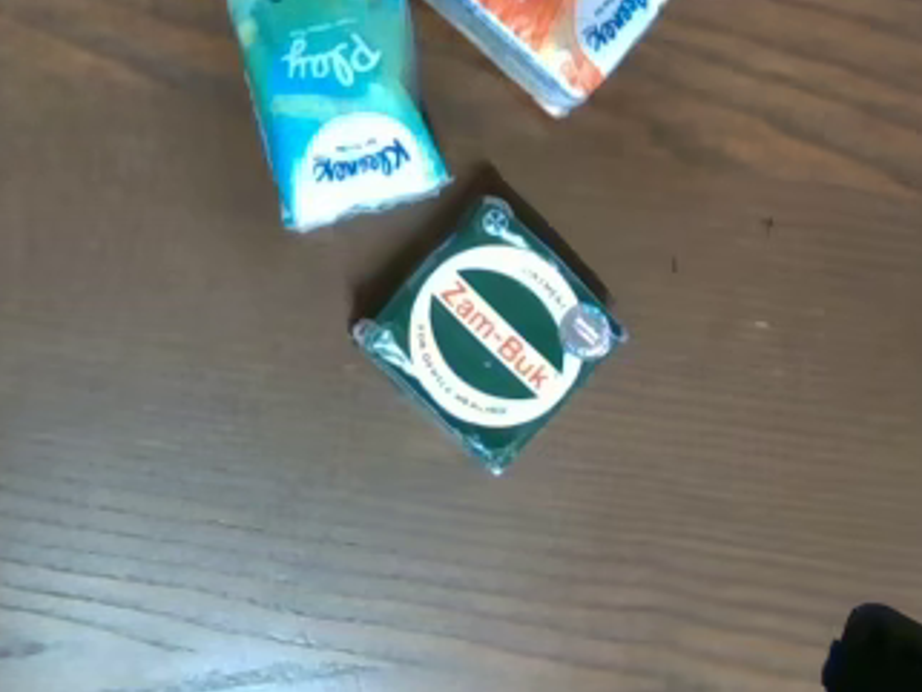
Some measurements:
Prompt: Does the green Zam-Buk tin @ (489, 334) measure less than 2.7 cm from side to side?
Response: no

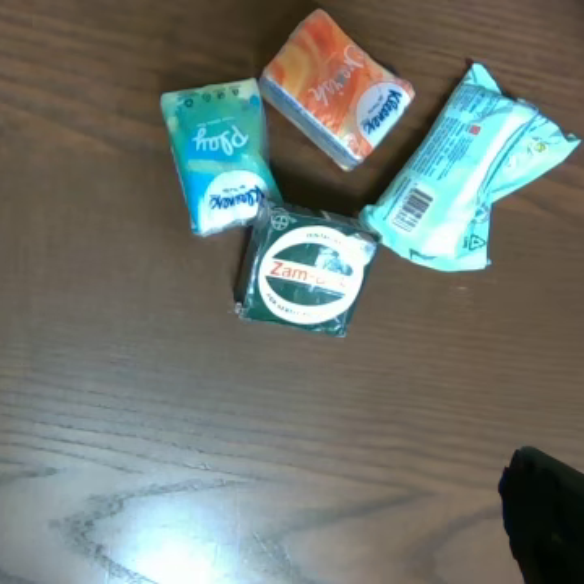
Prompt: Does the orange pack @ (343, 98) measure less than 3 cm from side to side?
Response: no

